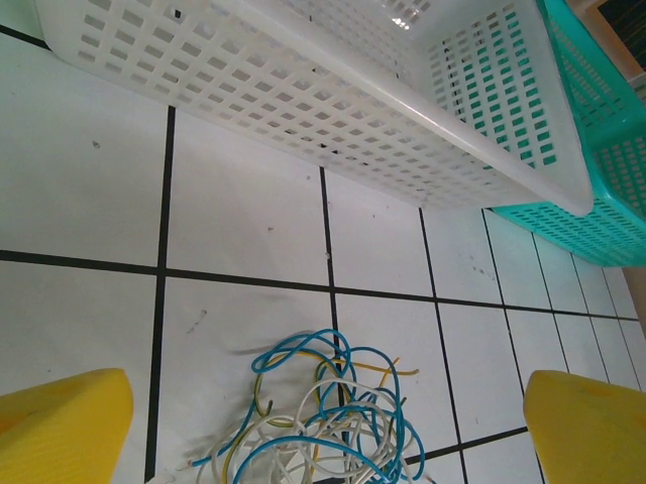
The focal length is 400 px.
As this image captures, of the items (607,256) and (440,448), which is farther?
(607,256)

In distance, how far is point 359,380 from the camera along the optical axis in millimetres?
230

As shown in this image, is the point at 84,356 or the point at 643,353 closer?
the point at 84,356

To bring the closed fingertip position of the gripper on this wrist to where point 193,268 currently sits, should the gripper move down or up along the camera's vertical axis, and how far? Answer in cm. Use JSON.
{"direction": "up", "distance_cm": 2.3}

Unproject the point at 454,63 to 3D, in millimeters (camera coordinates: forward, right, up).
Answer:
(360, 121, 165)

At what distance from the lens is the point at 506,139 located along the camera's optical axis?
0.308 m

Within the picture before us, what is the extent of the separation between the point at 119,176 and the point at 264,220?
3.01 inches

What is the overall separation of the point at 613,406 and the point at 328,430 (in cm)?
14.9

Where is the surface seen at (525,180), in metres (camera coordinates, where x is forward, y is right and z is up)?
(0.203, 0.105, 0.032)

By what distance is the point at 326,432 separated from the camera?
197 mm

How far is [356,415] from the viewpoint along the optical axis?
21.5 cm

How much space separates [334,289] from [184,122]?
4.96 inches

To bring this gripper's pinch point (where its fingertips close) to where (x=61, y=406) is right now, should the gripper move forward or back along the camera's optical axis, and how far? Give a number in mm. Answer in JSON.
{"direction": "back", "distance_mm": 22}

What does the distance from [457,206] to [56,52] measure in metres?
0.257

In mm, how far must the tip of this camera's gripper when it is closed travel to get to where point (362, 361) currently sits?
149

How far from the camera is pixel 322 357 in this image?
0.705 ft

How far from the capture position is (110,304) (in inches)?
6.41

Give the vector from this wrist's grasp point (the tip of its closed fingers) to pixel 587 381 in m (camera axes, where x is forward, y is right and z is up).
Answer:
(-0.010, 0.055, 0.005)

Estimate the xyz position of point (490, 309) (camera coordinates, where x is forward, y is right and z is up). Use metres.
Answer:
(0.341, 0.145, -0.056)

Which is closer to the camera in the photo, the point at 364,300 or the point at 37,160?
the point at 37,160

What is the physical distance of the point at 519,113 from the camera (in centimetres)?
30.8

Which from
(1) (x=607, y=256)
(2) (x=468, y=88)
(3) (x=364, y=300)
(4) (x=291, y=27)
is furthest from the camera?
(1) (x=607, y=256)

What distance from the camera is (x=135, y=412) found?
15.7 cm

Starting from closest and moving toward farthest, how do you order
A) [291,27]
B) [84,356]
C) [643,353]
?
[291,27], [84,356], [643,353]

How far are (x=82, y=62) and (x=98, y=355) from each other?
128 mm

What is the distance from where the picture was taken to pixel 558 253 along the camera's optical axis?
475 mm

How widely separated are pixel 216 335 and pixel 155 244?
50 mm
